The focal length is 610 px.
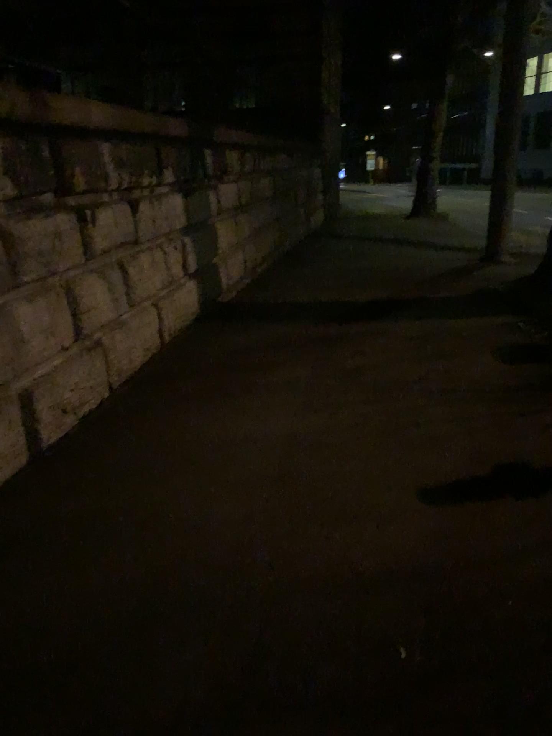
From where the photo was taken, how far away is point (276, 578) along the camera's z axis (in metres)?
2.38

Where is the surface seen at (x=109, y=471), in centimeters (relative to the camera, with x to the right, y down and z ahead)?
(-89, 60, 328)

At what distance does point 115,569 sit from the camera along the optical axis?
244 cm

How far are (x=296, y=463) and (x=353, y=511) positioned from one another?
0.59 m

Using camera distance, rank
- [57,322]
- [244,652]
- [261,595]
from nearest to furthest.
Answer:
1. [244,652]
2. [261,595]
3. [57,322]

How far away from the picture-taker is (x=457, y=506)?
9.41ft

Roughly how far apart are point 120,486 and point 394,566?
1442 millimetres

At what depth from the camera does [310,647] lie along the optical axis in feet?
6.64

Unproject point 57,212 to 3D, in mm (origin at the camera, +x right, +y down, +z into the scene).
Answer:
(-1337, -906, 3770)

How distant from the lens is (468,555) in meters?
2.50

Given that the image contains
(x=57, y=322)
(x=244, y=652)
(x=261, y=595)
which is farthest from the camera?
(x=57, y=322)

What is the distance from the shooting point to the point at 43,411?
11.5 ft

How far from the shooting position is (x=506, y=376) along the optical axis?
470 centimetres

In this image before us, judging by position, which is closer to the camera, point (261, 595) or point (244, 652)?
point (244, 652)

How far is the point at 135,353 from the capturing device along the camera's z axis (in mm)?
4930

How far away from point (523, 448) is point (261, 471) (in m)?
1.49

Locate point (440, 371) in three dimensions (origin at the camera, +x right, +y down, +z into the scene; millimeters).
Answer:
(1309, 87, 4859)

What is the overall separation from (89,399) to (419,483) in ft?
7.36

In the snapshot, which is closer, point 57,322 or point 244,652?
point 244,652

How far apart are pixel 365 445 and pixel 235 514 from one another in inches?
40.5

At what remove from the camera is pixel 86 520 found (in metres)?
2.80

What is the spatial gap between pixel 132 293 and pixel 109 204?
0.73 m
